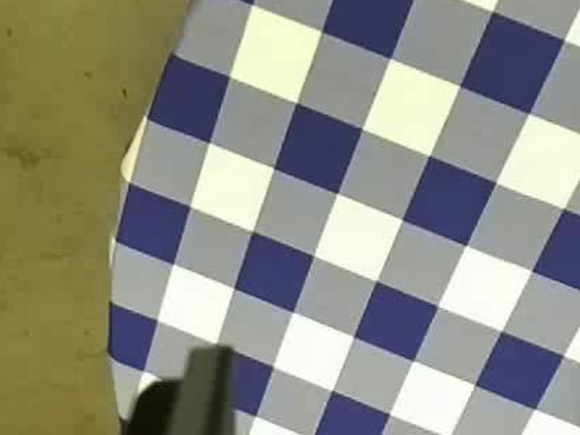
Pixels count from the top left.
Pick the farther one: the surface at <65, 245> or the surface at <430, 213>.
the surface at <65, 245>

Pick the farther one: the surface at <118, 57> or the surface at <501, 253>.
the surface at <118, 57>

Distance of the surface at <421, 194> from the lens?
approximately 592 mm

Camera-to-surface at <568, 314> range?
approximately 599 mm

Could you estimate how far the surface at <243, 316> is from the camera?
approximately 654 mm

